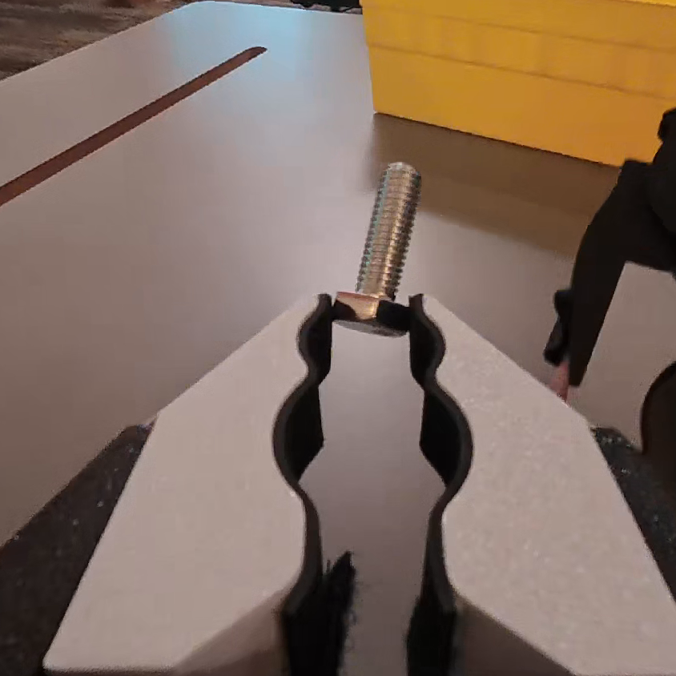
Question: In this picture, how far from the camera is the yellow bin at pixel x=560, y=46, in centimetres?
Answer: 40.5 centimeters.

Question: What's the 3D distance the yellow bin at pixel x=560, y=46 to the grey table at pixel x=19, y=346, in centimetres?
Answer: 35.5 centimeters.

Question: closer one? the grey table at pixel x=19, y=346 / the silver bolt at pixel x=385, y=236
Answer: The silver bolt.

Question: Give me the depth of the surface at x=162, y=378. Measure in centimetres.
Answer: 28.4 centimeters.

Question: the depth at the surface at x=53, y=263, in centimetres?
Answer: 36.0 centimeters.

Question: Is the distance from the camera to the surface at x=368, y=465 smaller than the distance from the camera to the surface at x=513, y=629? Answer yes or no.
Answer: No.

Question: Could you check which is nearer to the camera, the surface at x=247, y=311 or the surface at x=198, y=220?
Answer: The surface at x=247, y=311.

